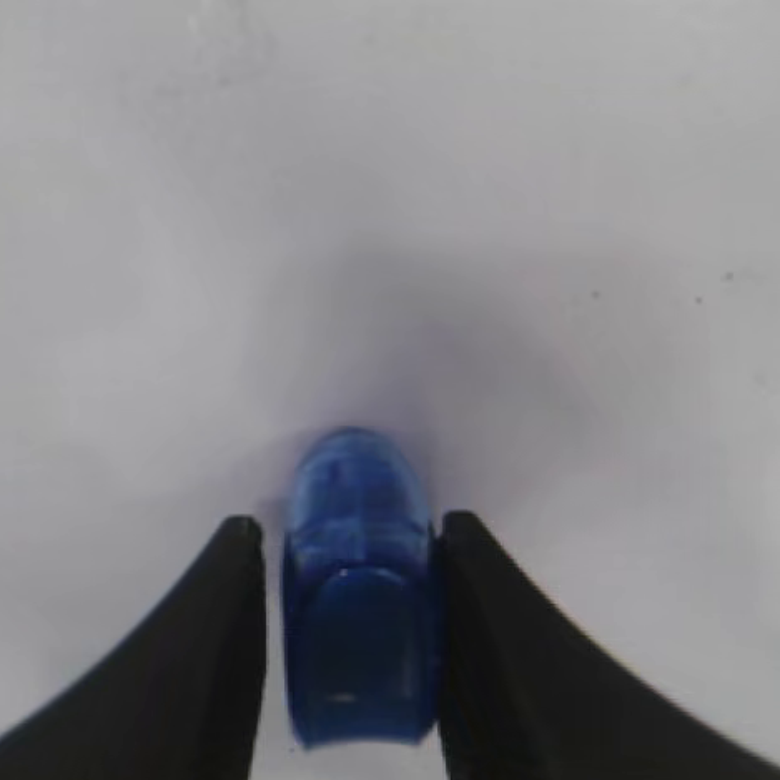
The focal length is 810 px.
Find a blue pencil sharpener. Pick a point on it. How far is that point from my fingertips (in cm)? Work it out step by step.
Where the fingertips would meet: pixel (343, 540), depth ≈ 12.1 cm
Blue pencil sharpener: pixel (351, 617), depth ≈ 9.8 cm
Ahead = object depth − fingertip depth = 9.8 − 12.1 = -2.3 cm
Right of the fingertips ≈ 0.1 cm
Down from the fingertips ≈ 0.4 cm
Total distance = √(ahead² + right² + down²) = √((-2.3)² + 0.1² + 0.4²) = 2.3 cm
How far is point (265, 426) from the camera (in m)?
0.12
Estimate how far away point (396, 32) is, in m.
0.11
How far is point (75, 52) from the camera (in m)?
0.11
